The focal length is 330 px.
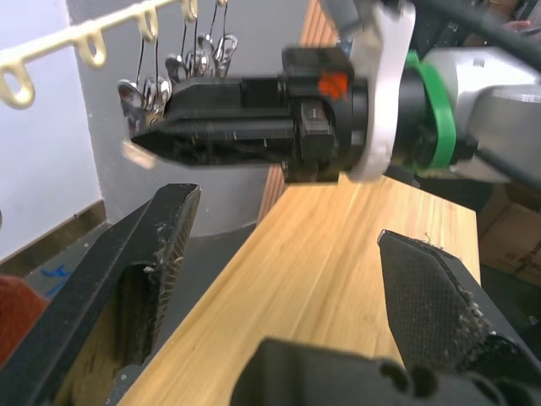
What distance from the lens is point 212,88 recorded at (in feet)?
0.468

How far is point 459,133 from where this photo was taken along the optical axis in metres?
0.148

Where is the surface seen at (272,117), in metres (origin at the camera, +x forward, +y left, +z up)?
(0.138, -0.001, 0.035)

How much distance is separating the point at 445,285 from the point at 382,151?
0.082 metres

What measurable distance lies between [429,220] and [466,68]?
325mm

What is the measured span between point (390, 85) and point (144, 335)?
4.92 inches

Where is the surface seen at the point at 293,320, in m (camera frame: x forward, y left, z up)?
(0.313, -0.022, -0.111)

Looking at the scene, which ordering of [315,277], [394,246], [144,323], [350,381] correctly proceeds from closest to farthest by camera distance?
[350,381], [144,323], [394,246], [315,277]

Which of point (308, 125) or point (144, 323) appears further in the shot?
point (308, 125)

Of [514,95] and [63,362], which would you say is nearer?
[63,362]

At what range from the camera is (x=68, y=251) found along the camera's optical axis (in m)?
0.948

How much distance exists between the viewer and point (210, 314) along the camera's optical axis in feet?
0.967

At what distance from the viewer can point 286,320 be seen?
31.0cm

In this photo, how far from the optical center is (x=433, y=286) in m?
0.076

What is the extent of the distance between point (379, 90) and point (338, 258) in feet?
0.916

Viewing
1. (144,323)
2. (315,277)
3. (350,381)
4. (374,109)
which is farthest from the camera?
(315,277)

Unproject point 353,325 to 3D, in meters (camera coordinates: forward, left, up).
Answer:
(0.322, -0.081, -0.119)

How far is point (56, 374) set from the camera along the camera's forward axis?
49 mm

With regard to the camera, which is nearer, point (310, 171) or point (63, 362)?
point (63, 362)

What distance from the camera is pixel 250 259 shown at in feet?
1.158

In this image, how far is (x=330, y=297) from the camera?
0.344m

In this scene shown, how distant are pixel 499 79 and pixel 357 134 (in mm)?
69

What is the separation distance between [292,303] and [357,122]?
230mm
